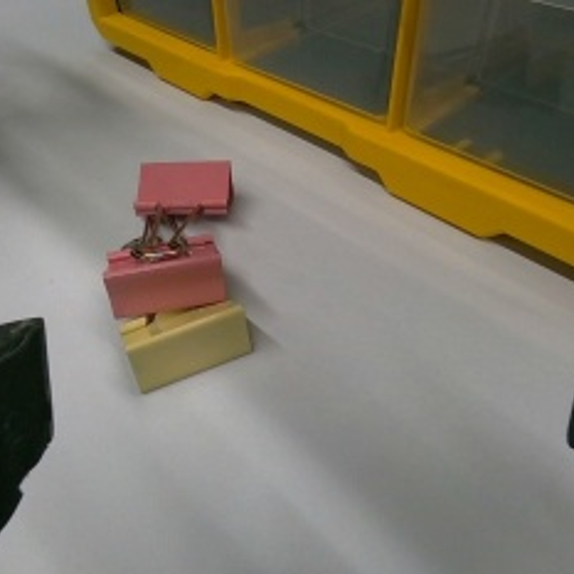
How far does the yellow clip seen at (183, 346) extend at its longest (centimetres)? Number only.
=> 4.1
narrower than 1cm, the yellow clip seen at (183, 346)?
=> no
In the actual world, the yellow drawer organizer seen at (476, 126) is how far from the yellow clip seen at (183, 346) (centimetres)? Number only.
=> 14.6
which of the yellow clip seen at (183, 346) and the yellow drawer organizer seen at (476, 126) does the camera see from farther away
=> yellow drawer organizer
